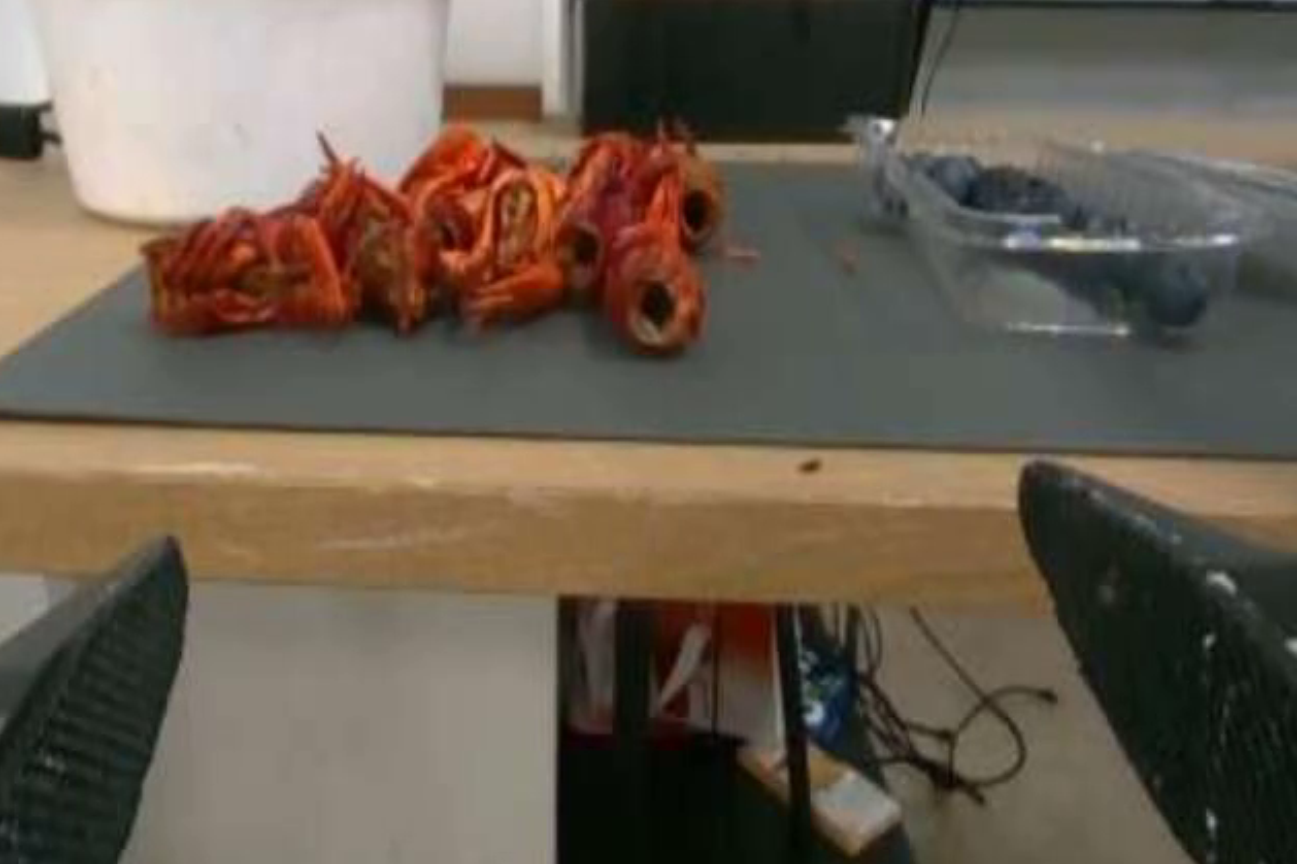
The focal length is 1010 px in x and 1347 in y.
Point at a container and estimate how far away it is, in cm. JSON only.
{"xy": [201, 62], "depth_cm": 44.0}
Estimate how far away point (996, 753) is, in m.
1.511
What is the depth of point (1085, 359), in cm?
30.6
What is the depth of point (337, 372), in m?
0.304
